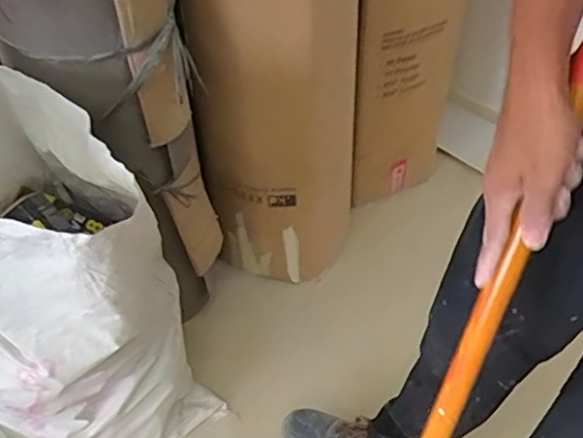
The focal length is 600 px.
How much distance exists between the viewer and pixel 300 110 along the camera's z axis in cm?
122.9

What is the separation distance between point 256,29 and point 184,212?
1.177 ft

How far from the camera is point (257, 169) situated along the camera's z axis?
4.116 feet

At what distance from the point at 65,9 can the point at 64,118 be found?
0.492 feet

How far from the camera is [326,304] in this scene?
1477mm

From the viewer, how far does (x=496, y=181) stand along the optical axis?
0.499m

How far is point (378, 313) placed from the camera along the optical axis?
4.703 feet

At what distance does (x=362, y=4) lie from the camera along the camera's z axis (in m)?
1.289

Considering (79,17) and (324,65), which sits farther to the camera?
(324,65)

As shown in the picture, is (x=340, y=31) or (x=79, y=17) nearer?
(x=79, y=17)

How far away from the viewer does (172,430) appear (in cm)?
116.7

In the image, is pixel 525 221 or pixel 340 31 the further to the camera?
pixel 340 31

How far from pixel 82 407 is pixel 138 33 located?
2.031ft

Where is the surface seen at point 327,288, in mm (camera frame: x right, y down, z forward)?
(89, 180, 1517)

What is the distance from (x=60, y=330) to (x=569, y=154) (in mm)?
651

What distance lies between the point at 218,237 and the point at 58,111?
19.87 inches

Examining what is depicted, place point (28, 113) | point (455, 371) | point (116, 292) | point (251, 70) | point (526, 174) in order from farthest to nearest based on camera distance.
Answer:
point (251, 70)
point (28, 113)
point (116, 292)
point (455, 371)
point (526, 174)

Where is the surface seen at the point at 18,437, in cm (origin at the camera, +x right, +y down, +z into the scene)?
(-49.0, 39.2, 101.1)

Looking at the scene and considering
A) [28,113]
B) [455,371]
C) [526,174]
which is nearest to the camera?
[526,174]

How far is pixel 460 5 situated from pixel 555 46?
110.9 centimetres

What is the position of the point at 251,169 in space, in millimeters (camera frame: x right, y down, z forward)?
(-85, -97, 1254)

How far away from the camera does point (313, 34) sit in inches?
45.26

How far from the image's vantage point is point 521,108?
470 mm
